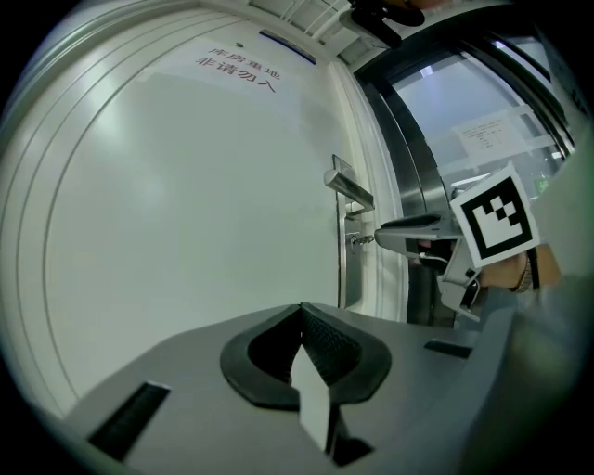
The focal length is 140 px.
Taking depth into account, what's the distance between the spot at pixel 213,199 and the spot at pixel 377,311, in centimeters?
36.4
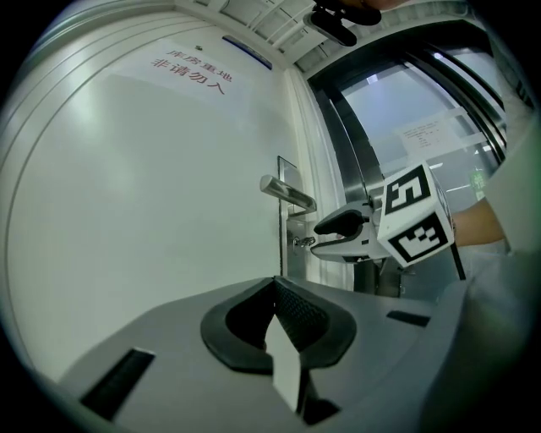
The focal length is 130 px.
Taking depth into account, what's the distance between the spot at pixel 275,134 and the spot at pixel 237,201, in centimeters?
22.1
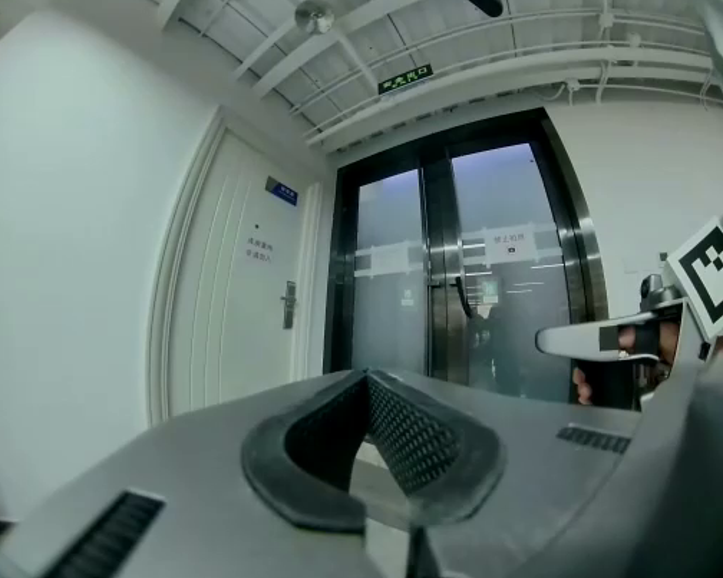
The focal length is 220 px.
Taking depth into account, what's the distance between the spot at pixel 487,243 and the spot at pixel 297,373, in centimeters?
156.6
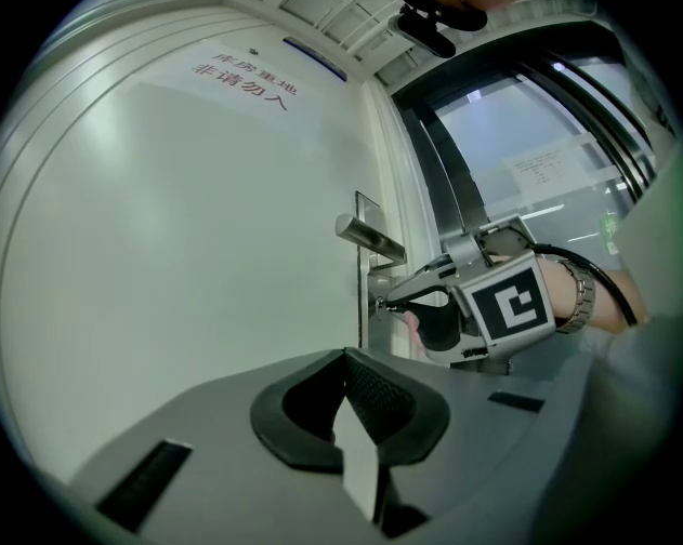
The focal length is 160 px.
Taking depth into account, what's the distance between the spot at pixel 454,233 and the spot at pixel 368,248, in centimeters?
51.8
